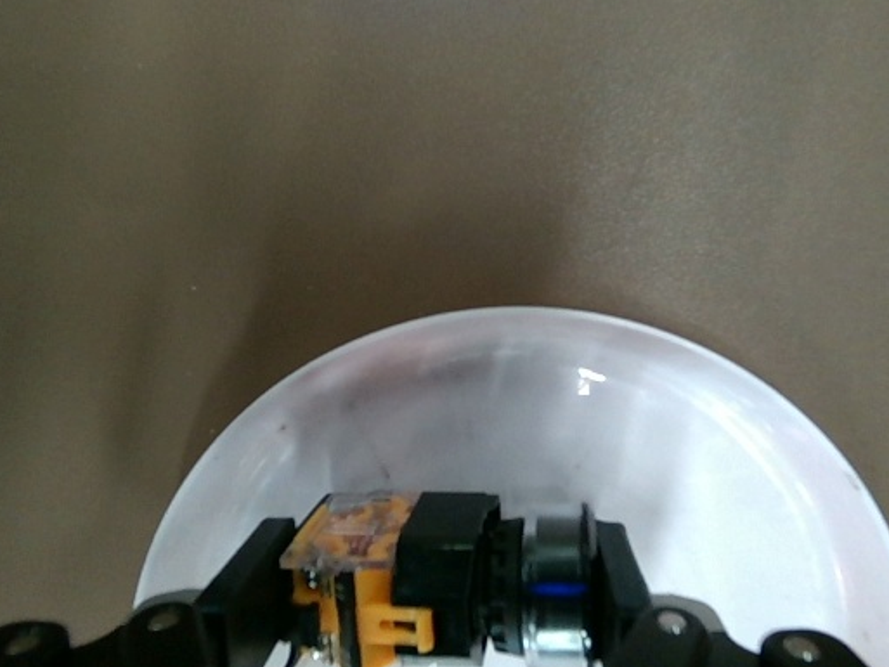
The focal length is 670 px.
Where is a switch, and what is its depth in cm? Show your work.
Position in the image: (427, 584)
Edge pixels: (291, 592), (644, 581)
Apparent span = √((644 - 291)² + (592 - 581)²) = 353 px
Actual span ≈ 6.9 cm
Distance = focal length × actual span / apparent span = 670 × 6.9 / 353 = 13.1 cm
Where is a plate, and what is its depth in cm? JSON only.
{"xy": [713, 463], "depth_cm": 16.1}
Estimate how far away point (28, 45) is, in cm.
15.6
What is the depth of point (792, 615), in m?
0.17
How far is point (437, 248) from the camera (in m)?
0.16
